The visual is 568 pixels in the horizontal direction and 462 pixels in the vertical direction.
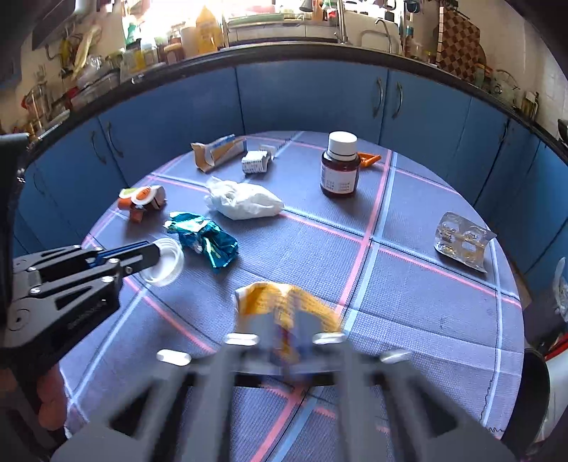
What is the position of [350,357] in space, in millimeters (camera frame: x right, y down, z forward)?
(24, 42, 68)

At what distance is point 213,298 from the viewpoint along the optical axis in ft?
0.560

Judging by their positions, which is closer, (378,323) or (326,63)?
(378,323)

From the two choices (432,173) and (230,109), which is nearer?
(432,173)

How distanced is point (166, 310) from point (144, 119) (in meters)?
0.480

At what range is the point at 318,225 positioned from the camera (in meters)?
0.217

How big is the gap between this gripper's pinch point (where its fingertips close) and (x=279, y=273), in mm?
55

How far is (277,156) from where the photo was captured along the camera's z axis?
1.032ft

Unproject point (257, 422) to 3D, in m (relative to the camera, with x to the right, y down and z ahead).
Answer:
(-0.017, 0.119, 0.107)

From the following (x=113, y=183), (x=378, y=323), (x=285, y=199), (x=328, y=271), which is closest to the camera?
(x=378, y=323)

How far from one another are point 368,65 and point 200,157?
1.476 ft

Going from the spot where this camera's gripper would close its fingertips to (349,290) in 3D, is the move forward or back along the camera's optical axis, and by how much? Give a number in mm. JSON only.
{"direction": "forward", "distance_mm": 40}

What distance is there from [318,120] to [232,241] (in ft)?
1.429

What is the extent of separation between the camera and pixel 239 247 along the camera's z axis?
0.669ft

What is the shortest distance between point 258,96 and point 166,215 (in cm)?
35.4

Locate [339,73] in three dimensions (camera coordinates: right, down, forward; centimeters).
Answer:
(12.9, -39.1, 38.5)

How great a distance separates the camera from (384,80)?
39.6 cm

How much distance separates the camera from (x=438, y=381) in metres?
0.108

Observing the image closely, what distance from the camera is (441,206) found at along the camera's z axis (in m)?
0.229

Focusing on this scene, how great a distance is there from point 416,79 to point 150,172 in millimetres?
776

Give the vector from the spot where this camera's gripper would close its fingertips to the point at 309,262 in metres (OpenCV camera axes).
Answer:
(0.021, -0.019, 0.060)

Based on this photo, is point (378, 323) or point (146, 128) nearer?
point (378, 323)

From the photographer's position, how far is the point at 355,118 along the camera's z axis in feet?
1.576

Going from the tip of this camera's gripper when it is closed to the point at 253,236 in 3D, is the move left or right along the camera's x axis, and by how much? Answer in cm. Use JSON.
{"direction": "left", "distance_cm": 3.0}

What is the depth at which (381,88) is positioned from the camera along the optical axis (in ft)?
1.345

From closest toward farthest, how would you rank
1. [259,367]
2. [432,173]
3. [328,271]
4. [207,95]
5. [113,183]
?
1. [259,367]
2. [328,271]
3. [432,173]
4. [207,95]
5. [113,183]

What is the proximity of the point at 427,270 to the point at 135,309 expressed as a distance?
10.89 inches
